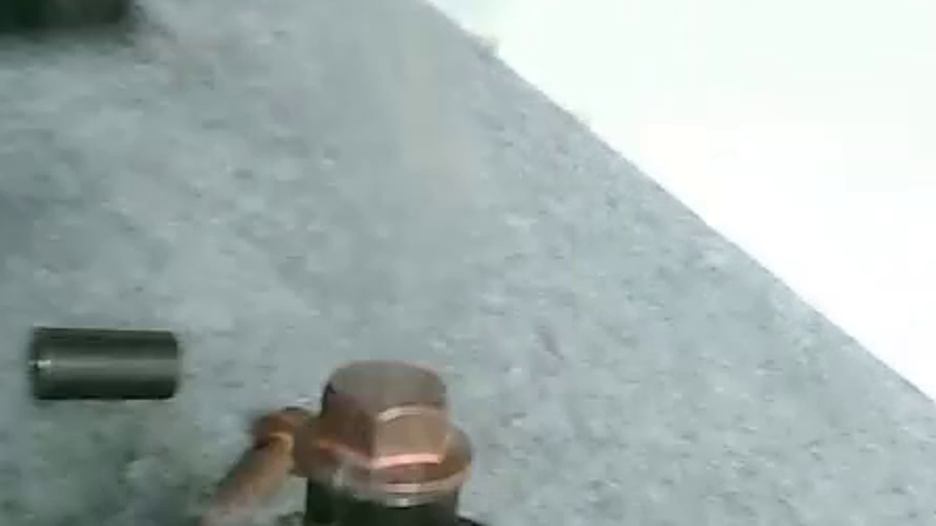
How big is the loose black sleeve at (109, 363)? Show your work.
Physical span ≈ 3.5 cm
Opposite edges: (28, 363), (181, 363)
Span in pixels = 181 - 28 = 153 px
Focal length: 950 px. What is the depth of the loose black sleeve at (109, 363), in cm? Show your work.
Distance from the camera = focal length · physical span / span in pixels = 950 · 3.5 / 153 = 21.7 cm
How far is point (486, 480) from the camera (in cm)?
27.1
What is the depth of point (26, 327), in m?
0.236
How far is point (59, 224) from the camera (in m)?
0.264
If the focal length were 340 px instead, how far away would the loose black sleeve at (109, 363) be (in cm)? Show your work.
Distance from the camera = focal length · physical span / span in pixels = 340 · 3.5 / 153 = 7.8 cm
